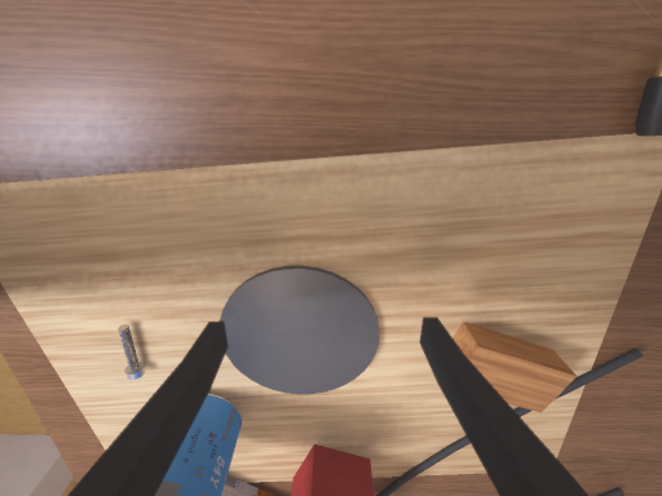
In this image, the depth of the coaster at pixel (x=300, y=330) is roughly 7.6 inches.
In this image, the depth of point (x=548, y=182) is roughly 6.2 inches.
In this image, the depth of the bolt at pixel (x=135, y=364) is roughly 8.0 inches.
In this image, the depth of the block at pixel (x=515, y=366) is roughly 7.1 inches.
In this image, the depth of point (x=132, y=115) is roughly 5.7 inches.
In this image, the depth of point (x=18, y=469) is roughly 46.5 inches.
Checking point (x=223, y=158) against point (x=619, y=354), the one with less depth is point (x=223, y=158).
Looking through the camera, point (x=210, y=75) is about 5.4 inches away.
